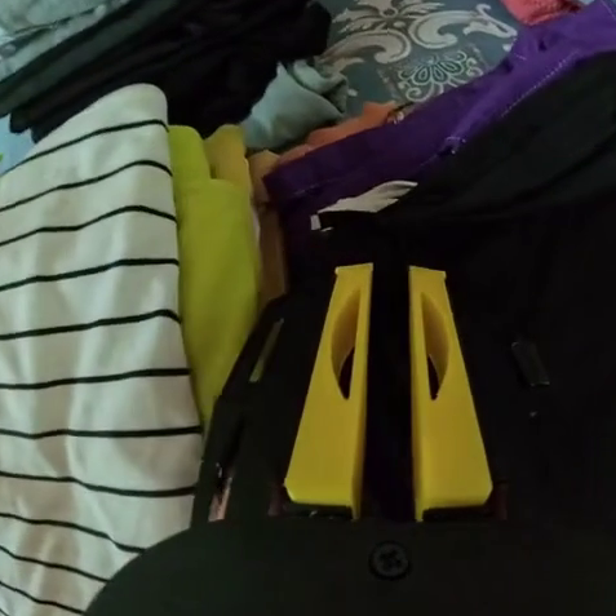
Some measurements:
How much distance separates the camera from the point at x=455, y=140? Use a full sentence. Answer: The distance from the camera to the point at x=455, y=140 is 29.3 centimeters.
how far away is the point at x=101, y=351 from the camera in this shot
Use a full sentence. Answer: Seen from the camera, the point at x=101, y=351 lies at a depth of 17.7 centimeters.
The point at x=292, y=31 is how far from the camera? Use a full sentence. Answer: The estimated depth of the point at x=292, y=31 from the camera is 38.9 centimeters.
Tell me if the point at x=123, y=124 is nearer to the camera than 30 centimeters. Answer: Yes.
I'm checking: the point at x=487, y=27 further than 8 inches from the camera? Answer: Yes.
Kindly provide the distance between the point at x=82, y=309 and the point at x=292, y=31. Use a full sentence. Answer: The real-world distance between the point at x=82, y=309 and the point at x=292, y=31 is approximately 41.7 centimeters.
